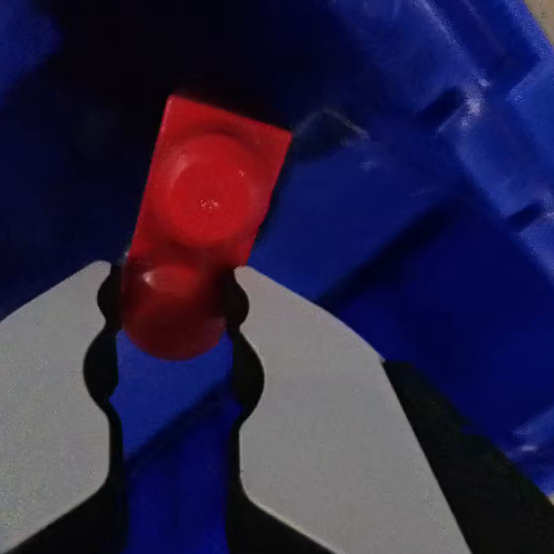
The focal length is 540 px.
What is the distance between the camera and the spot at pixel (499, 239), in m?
About 0.198 m.

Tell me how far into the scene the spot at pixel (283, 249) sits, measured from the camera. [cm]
Roughly 21.9 cm.

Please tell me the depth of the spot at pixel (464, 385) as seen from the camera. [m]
The spot at pixel (464, 385) sits about 0.177 m away.

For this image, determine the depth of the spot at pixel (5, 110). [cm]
It's about 17.0 cm away.

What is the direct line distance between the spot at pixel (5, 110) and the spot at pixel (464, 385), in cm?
I get 17.1 cm.

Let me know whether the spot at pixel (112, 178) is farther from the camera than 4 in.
yes

